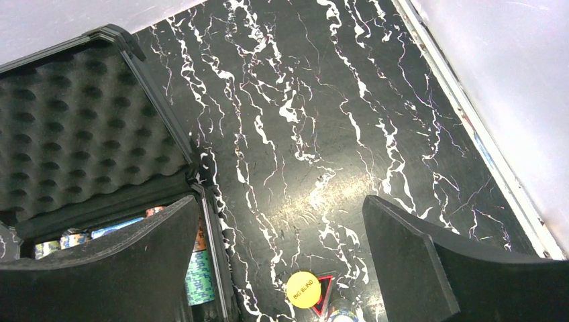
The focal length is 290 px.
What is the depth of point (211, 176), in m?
0.48
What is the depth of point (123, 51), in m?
0.32
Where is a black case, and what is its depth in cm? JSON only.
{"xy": [91, 167], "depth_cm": 42.0}
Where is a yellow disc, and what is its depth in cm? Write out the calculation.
Position in the image: (302, 284)
Opposite edges: (286, 289), (320, 289)
Size in pixels = 320 - 286 = 34 px
True size ~ 4.7 cm
Distance from the camera = focal length * true size / size in pixels = 290 * 4.7 / 34 = 40.1 cm
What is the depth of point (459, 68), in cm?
45.2
